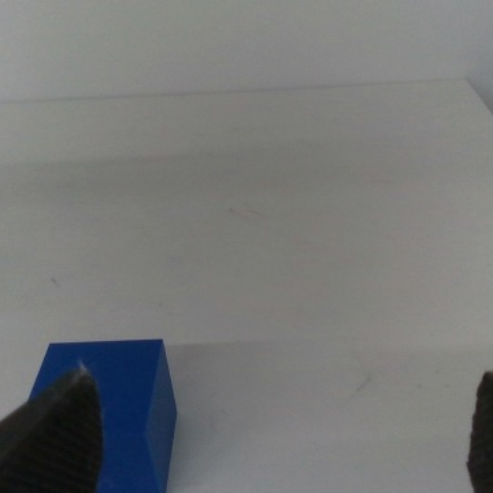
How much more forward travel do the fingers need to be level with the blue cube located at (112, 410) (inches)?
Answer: 4.4 in
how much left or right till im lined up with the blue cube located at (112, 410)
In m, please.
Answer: Left: 0.064 m
